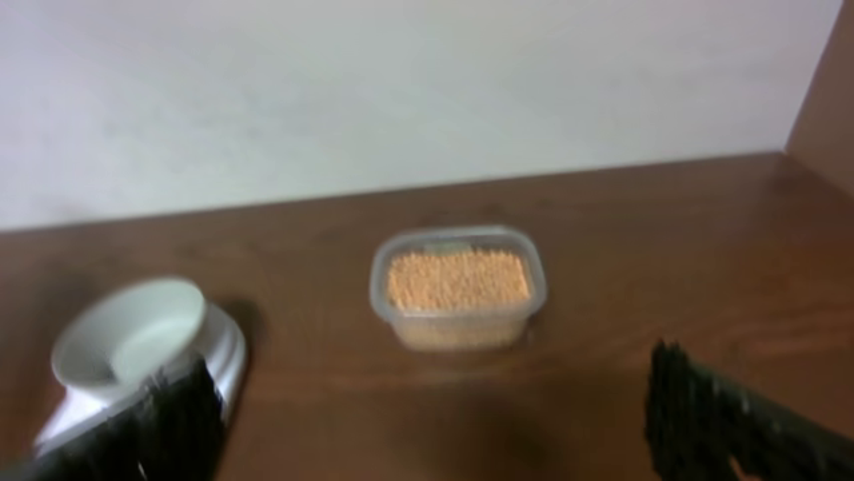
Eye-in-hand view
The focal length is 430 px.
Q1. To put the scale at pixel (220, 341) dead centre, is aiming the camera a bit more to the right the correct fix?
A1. No.

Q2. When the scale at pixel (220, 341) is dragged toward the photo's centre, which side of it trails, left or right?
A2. Left.

